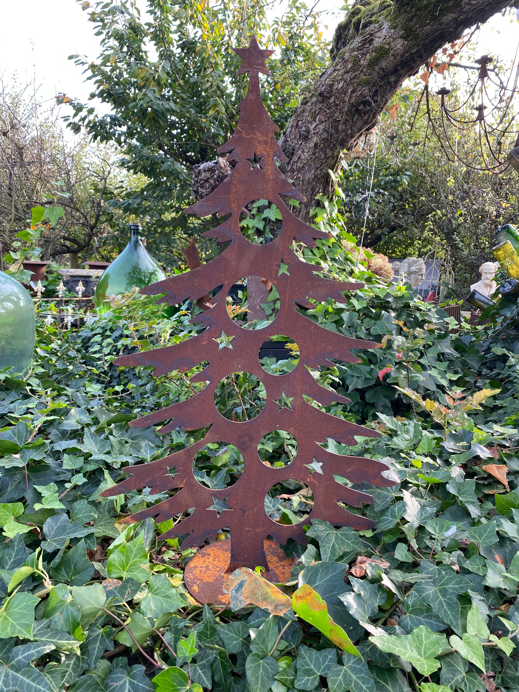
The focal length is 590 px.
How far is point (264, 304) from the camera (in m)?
1.911
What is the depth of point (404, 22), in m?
2.189
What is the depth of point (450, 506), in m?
1.066
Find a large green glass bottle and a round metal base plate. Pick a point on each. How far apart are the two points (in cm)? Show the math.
Large green glass bottle: at (128, 271), depth: about 309.0 cm
Round metal base plate: at (217, 566), depth: about 102.3 cm
Offset in the image plane: about 98.3 cm
Depth offset = 309.0 - 102.3 = 206.7 cm
Total distance = sqrt(offset in the image plane^2 + depth offset^2) = sqrt(98.3^2 + 206.7^2) = 228.9 cm
